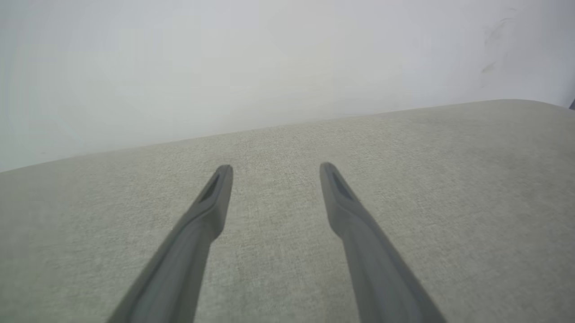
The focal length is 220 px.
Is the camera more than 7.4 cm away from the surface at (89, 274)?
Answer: yes
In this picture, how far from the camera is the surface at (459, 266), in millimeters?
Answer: about 144 mm
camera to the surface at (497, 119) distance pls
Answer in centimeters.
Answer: about 34.7 cm
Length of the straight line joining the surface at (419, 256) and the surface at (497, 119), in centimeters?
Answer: about 34.2 cm
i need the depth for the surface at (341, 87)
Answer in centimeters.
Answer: about 53.1 cm
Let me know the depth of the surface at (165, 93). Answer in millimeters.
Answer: about 453 mm
